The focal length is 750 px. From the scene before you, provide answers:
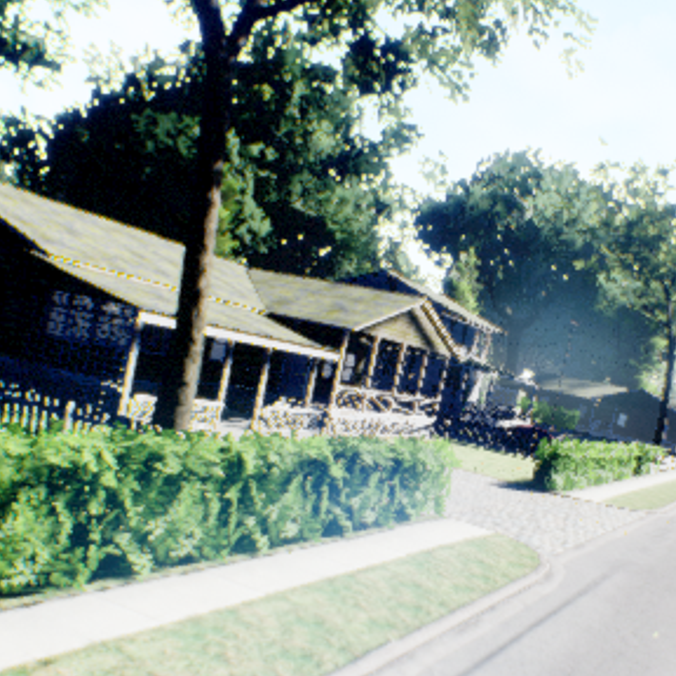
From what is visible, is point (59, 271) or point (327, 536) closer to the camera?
point (327, 536)

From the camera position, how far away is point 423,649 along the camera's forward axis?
901 cm

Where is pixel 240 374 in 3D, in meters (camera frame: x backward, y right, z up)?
(-34.30, -3.88, -1.77)

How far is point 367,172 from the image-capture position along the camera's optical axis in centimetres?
7392

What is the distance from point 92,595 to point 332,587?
3.14 m

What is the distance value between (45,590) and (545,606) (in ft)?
23.8

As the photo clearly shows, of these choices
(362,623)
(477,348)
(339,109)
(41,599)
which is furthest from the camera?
(339,109)

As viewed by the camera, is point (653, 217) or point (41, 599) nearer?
point (41, 599)

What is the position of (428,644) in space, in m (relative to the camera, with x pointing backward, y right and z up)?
(-9.19, 1.18, -3.93)

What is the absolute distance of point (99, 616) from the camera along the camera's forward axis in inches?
332

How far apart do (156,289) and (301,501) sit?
17.0 metres

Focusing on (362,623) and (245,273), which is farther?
(245,273)

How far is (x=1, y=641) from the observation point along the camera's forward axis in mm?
7498

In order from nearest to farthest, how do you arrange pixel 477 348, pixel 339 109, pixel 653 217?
pixel 653 217, pixel 477 348, pixel 339 109

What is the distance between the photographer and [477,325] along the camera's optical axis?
58181 mm

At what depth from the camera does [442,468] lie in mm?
17165

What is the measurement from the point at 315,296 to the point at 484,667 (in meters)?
27.7

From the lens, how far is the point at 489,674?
8430 mm

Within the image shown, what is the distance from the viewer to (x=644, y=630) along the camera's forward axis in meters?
11.1

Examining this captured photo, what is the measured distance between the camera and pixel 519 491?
82.1 feet

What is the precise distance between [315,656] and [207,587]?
226 cm

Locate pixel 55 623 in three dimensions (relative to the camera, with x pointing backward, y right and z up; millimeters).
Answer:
(-8099, -2777, -2947)

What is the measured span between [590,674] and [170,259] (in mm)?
27265
